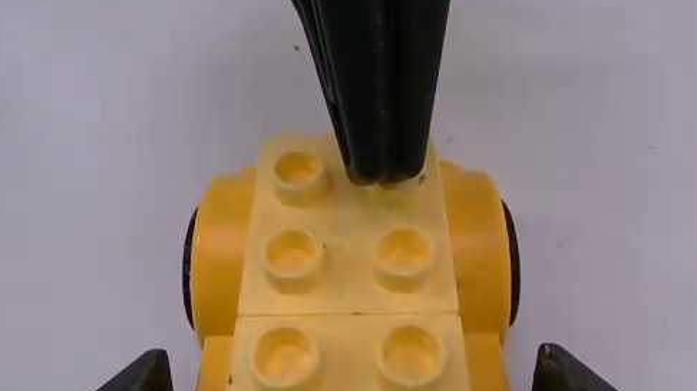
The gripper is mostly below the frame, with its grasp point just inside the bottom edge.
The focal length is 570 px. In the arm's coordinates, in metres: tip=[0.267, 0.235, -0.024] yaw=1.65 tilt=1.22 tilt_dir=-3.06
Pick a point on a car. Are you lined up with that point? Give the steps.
Car: pixel (228, 248)
Going straight down, the gripper lands at: (355, 380)
Gap right in the picture ≈ -0.021 m
Gap up in the picture ≈ 0.016 m
Picture right, in the arm's axes = (cos(yaw), sin(yaw)) = (cos(1.65), sin(1.65)) = (-0.079, 0.997)
Picture up, in the arm's axes = (-sin(yaw), cos(yaw)) = (-0.997, -0.079)
Move = gap right · picture right + gap up · picture up = -0.021 · (-0.079, 0.997) + 0.016 · (-0.997, -0.079) = (-0.014, -0.022) m
Target = tip + move = (0.267, 0.235) + (-0.014, -0.022) = (0.253, 0.213) m
Length of the move = √((-0.014)² + (-0.022)²) = 0.026 m
Lined up (within 0.02 m)? 0.026 ≥ 0.02, so no
